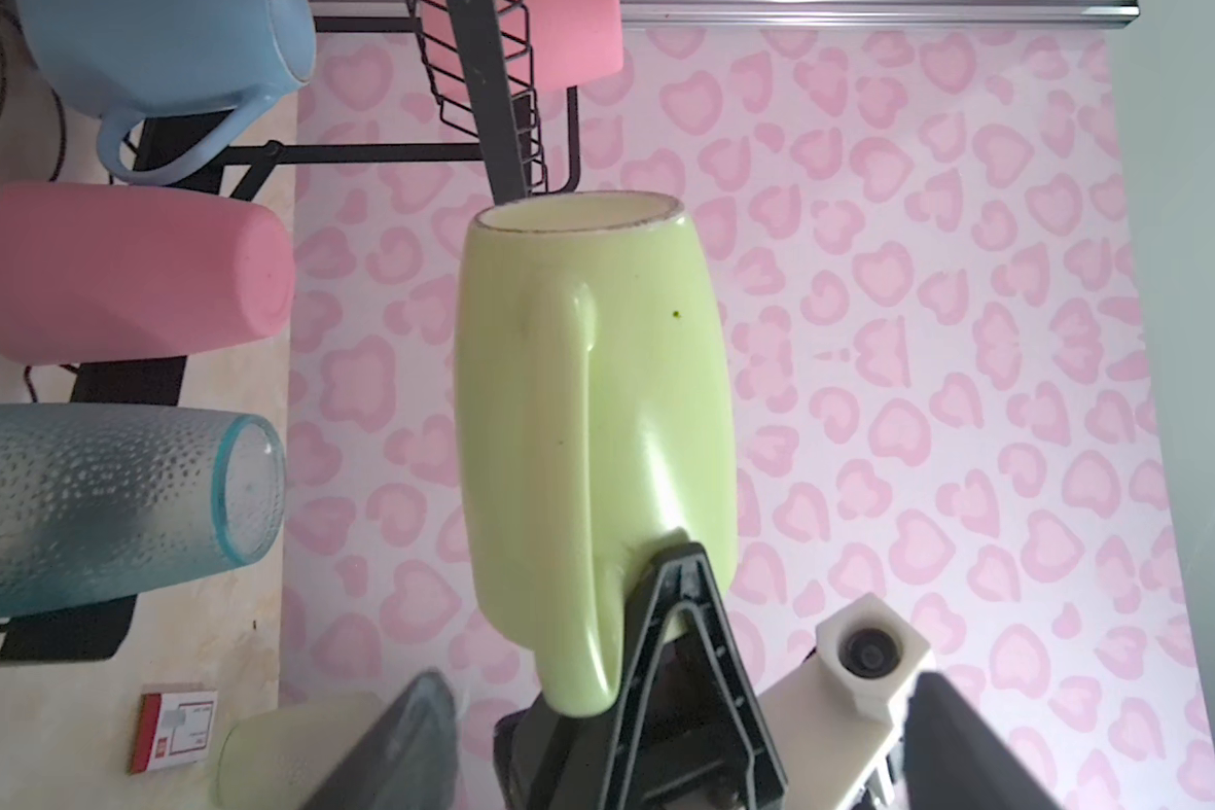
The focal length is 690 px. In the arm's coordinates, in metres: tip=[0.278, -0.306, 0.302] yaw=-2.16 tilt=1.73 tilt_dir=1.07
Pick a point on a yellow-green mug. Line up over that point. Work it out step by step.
Yellow-green mug: pixel (588, 396)
Spot straight below the gripper: left of the image
Error right in the image ~ -0.072 m (as if seen from straight overhead; perspective puts the point's pixel right of the landing spot)
Error up in the image ~ -0.008 m
Image right, in the arm's axes = (cos(yaw), sin(yaw)) = (cos(-2.16), sin(-2.16)) = (-0.556, -0.831)
Image up, in the arm's axes = (-sin(yaw), cos(yaw)) = (0.831, -0.556)
Move = error right * image right + error up * image up = -0.072 * (-0.556, -0.831) + (-0.008) * (0.831, -0.556) = (0.033, 0.064) m
New position = tip + move = (0.278, -0.306) + (0.033, 0.064) = (0.311, -0.242) m
Distance to move = sqrt(0.033**2 + 0.064**2) = 0.072 m
Lined up to begin with (within 0.02 m)? 0.072 >= 0.02, so no
